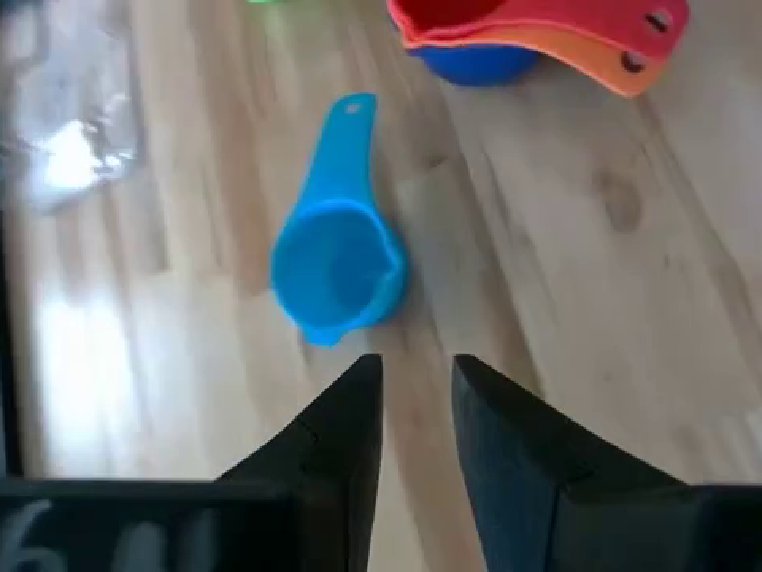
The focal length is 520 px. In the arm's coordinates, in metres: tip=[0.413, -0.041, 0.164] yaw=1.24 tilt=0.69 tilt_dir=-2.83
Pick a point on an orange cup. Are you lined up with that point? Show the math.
Orange cup: pixel (588, 45)
Spot straight below the gripper: (550, 383)
Gap right in the image ≈ 0.034 m
Gap up in the image ≈ 0.140 m
Image right, in the arm's axes = (cos(yaw), sin(yaw)) = (cos(1.24), sin(1.24)) = (0.325, 0.946)
Image up, in the arm's axes = (-sin(yaw), cos(yaw)) = (-0.946, 0.325)
Move = gap right · image right + gap up · image up = 0.034 · (0.325, 0.946) + 0.140 · (-0.946, 0.325) = (-0.121, 0.078) m
Target = tip + move = (0.413, -0.041) + (-0.121, 0.078) = (0.292, 0.037) m
Distance to move = √((-0.121)² + 0.078²) = 0.144 m
Lined up (within 0.02 m)? 0.144 ≥ 0.02, so no
